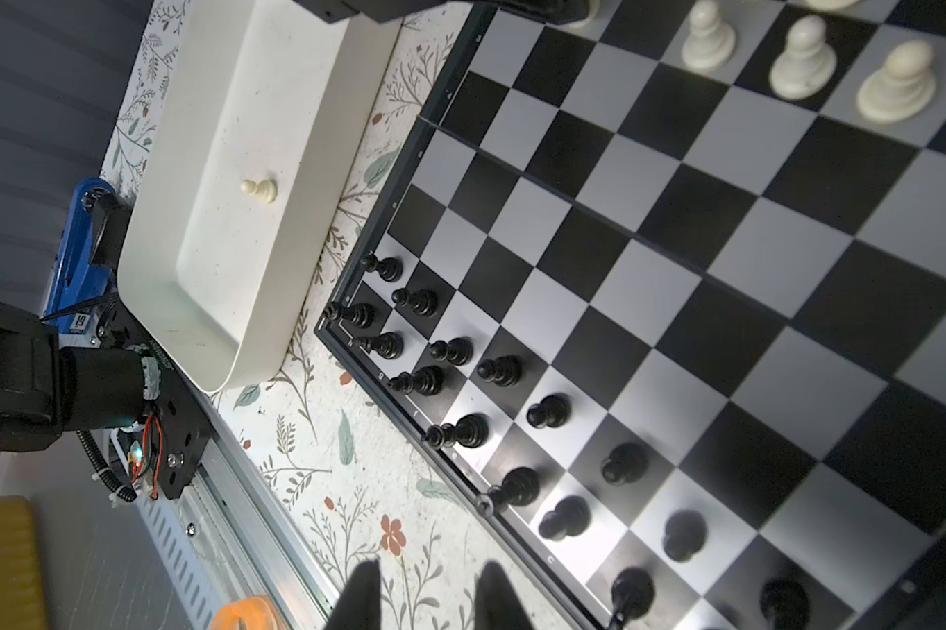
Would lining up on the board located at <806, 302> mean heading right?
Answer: Yes
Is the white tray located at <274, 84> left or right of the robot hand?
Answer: Left
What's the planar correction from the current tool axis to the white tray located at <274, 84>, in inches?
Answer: Left: 4.3 inches and up: 3.1 inches
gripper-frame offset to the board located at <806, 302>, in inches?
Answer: Right: 4.6 inches, up: 1.1 inches and forward: 2.7 inches
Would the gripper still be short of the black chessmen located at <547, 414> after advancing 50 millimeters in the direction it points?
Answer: Yes
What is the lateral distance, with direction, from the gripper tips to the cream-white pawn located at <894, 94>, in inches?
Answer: Right: 5.1 inches
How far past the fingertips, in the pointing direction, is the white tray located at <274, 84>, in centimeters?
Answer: 32.1 centimeters
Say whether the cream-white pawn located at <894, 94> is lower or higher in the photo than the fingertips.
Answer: Higher
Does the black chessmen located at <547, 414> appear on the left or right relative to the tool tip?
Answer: Right
